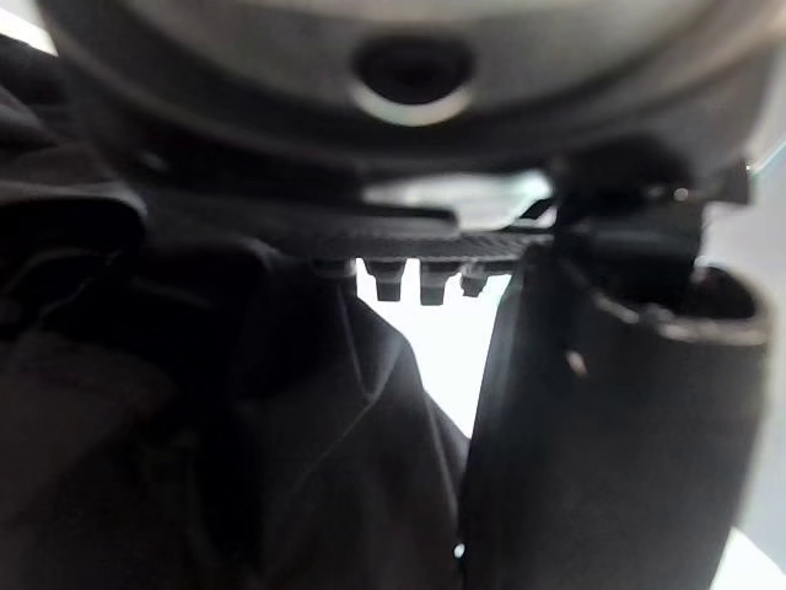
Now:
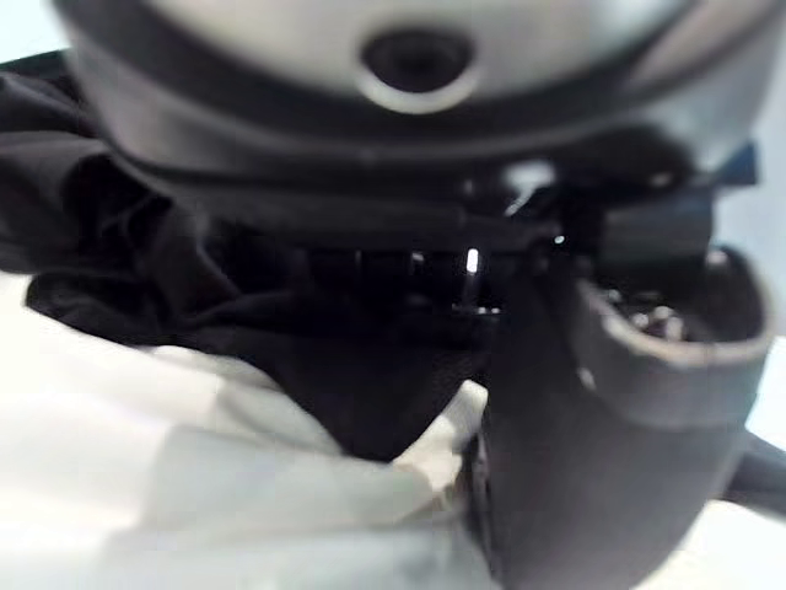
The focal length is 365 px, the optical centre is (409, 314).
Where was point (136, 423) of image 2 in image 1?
out of view
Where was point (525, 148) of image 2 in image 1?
on the gripper
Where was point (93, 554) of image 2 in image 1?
out of view
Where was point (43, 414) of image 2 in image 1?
out of view
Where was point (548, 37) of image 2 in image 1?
moved
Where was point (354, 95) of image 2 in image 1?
moved
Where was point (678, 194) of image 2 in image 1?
on the gripper
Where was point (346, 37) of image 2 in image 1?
moved
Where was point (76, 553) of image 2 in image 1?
out of view
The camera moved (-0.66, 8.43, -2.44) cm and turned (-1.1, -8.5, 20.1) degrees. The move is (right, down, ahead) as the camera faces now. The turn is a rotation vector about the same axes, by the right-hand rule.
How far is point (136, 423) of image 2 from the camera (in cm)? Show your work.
Same point in image 1: out of view, so can't triangulate
Depth ≈ 12.3 cm
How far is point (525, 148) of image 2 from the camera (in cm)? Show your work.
Same point in image 1: it moves with the camera, so can't triangulate
Depth ≈ 5.2 cm
